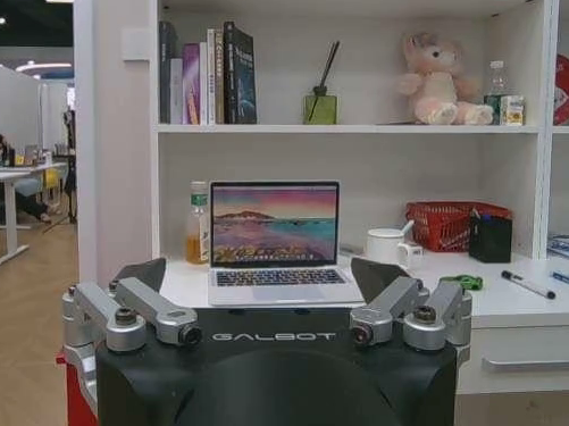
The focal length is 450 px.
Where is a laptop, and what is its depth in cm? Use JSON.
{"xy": [275, 242], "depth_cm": 103.2}
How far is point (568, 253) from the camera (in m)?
1.152
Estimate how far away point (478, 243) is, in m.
1.124
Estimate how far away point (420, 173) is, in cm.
134.9
